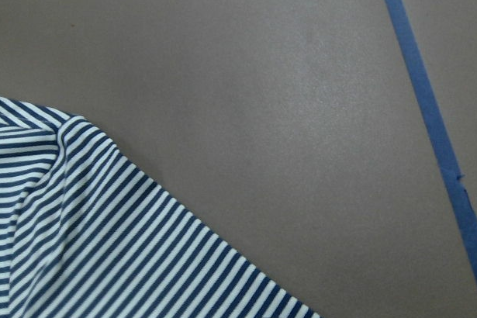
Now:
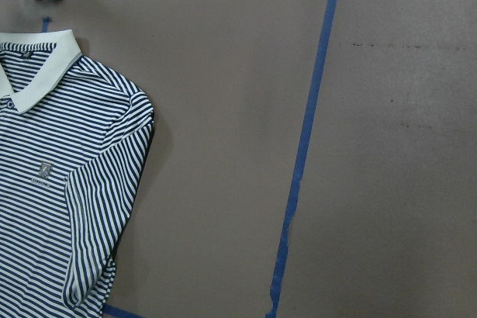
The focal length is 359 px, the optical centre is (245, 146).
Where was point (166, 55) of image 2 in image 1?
[108, 48]
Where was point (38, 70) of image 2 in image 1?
out of view
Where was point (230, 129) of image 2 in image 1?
[283, 132]
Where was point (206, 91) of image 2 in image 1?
[210, 84]
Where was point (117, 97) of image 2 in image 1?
[24, 141]
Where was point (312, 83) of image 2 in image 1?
[393, 22]
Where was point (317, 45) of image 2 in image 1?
out of view
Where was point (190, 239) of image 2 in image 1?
out of view
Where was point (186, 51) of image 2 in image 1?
[146, 33]
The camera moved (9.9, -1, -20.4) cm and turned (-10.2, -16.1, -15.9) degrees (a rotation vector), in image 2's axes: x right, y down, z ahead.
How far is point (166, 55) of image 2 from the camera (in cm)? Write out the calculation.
In image 1: (108, 48)
Lens distortion: small
Corrected for the turn = (108, 48) rotated by (10.2, 16.1, 15.9) degrees = (249, -38)
Shift in y = -38 − 55 = -93 px
Pixels from centre = -38 − 146 = -184 px
Depth = (focal length × move down − pixels from centre × move ahead) / shift = (359 × (-1) − (-184) × (-20.4)) / (-93) = (-359 − 3753.6) / (-93) = -4112.6 / (-93) = 44.2 cm
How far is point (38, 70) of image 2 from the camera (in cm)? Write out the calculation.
In image 1: out of view, so can't triangulate
Depth ≈ 49.4 cm
